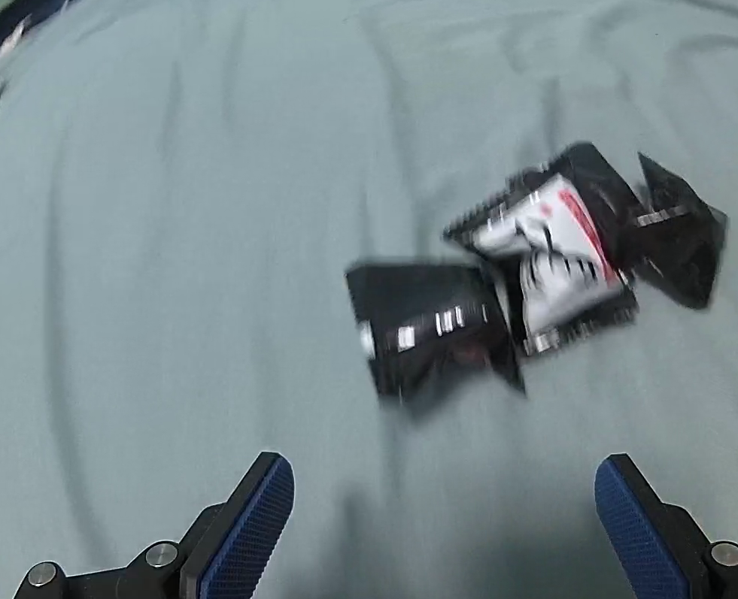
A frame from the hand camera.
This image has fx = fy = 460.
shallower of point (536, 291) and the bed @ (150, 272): Point (536, 291)
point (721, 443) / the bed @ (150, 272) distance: 27.1 centimeters
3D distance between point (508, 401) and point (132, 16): 55.8 centimeters
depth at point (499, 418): 16.1 centimeters
